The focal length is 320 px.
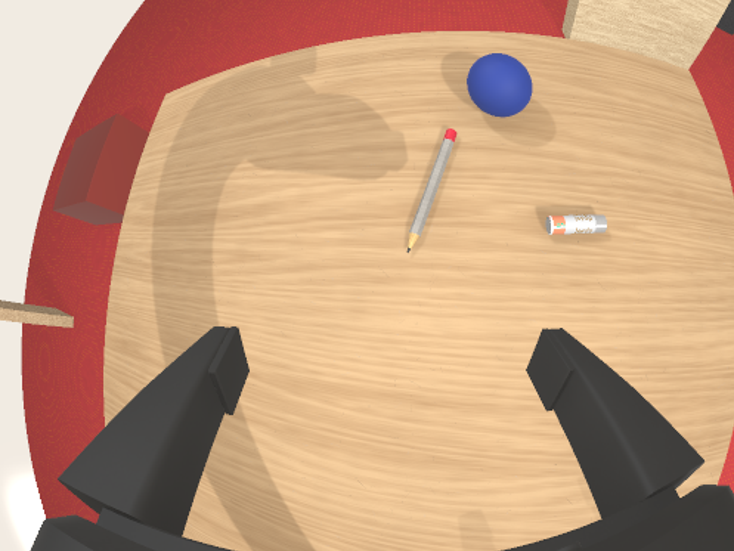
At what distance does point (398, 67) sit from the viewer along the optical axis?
0.925ft

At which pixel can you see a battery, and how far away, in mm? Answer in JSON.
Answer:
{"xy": [576, 223], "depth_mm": 203}

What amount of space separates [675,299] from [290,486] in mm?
376

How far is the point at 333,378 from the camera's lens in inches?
9.80

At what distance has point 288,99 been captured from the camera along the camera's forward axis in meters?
0.31

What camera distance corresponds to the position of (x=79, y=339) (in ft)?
5.49

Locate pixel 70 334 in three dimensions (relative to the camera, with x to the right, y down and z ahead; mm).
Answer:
(-2335, 472, 1728)

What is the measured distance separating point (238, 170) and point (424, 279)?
8.89 inches

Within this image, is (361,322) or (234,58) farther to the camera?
(234,58)

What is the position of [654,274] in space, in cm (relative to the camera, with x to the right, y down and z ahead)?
(23.8, -0.1, 19.0)

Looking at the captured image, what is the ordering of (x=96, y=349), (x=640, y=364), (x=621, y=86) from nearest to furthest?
(x=640, y=364) → (x=621, y=86) → (x=96, y=349)

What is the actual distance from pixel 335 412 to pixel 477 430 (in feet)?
0.37

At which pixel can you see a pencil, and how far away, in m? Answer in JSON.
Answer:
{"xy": [431, 188], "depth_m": 0.243}

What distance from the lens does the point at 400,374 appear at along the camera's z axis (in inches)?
9.27

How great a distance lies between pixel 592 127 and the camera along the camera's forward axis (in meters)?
0.22

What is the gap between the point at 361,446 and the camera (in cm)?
23.3

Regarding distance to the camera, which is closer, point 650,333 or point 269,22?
point 650,333

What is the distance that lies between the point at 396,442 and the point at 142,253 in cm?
36.5

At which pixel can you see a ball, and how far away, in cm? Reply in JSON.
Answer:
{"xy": [499, 84], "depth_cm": 19.9}

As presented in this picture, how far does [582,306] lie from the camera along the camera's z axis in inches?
8.11
